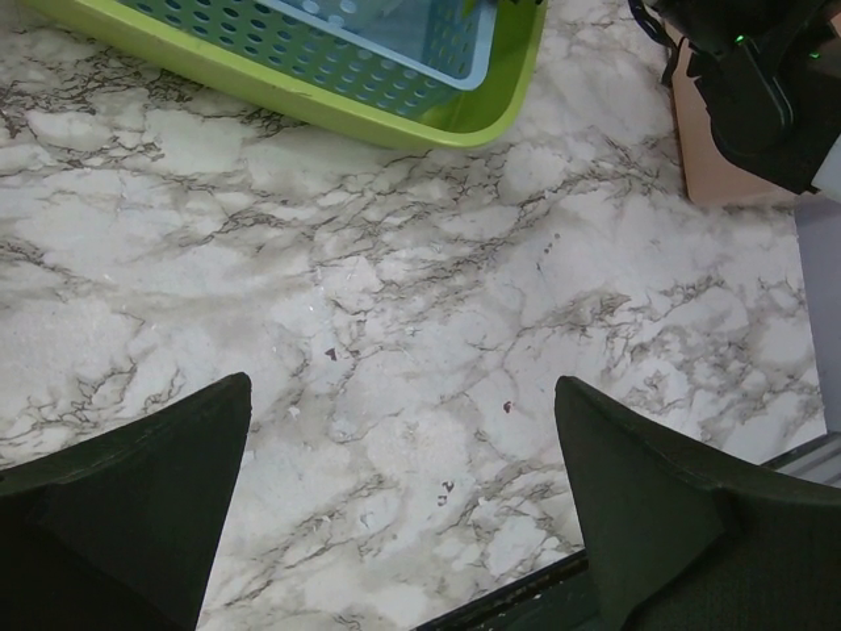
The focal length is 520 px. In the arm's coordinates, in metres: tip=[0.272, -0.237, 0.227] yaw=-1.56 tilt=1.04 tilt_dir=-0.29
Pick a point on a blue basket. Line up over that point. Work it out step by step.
Blue basket: pixel (404, 40)
Going straight down, the gripper lands at: (267, 377)
Error right in the picture ≈ 0.091 m
Error up in the picture ≈ 0.253 m
Picture right, in the arm's axes = (cos(yaw), sin(yaw)) = (cos(-1.56), sin(-1.56)) = (0.011, -1.000)
Picture up, in the arm's axes = (-sin(yaw), cos(yaw)) = (1.000, 0.011)
Move = error right × picture right + error up × picture up = 0.091 × (0.011, -1.000) + 0.253 × (1.000, 0.011) = (0.254, -0.088) m
New position = tip + move = (0.272, -0.237) + (0.254, -0.088) = (0.526, -0.325) m
Distance to move = √(0.254² + (-0.088)²) = 0.269 m
Lined up to begin with (within 0.02 m)? 0.269 ≥ 0.02, so no
